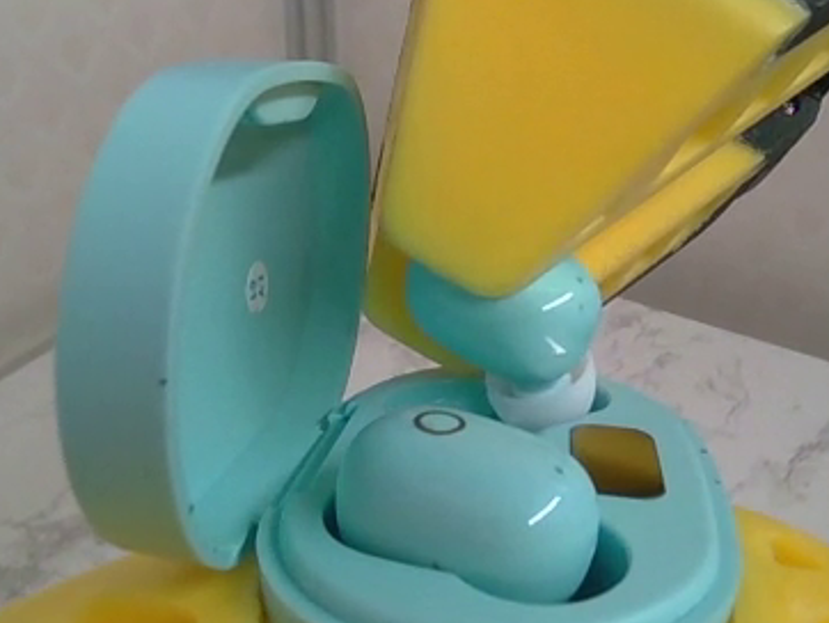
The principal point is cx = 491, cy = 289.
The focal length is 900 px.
What would the coordinates of the teal earbud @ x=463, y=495 be in the camera's reference frame (x right, y down, z forward), in cm?

(-0.2, 1.5, 6.4)

